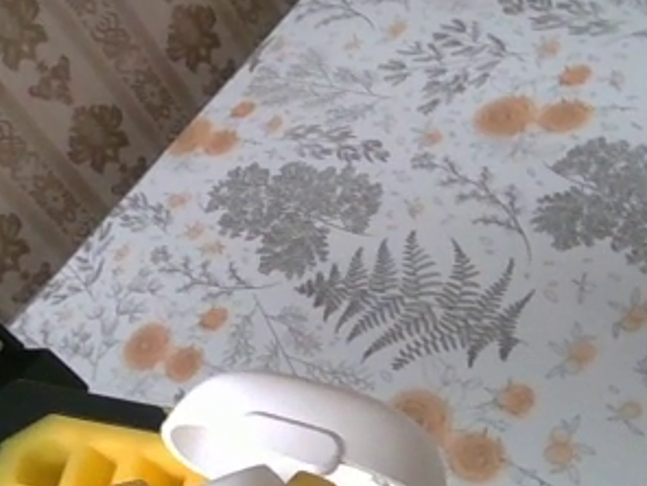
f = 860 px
Looking at this photo, what's the depth of pixel 5,38?
1: 129.7 cm
2: 69.4 cm
2
I want to know how far pixel 615,64 is from the camera.
1: 104.6 cm
2: 61.7 cm
2
What's the depth to pixel 479,1?
1: 102.6 cm
2: 71.7 cm
3: 50.2 cm
2
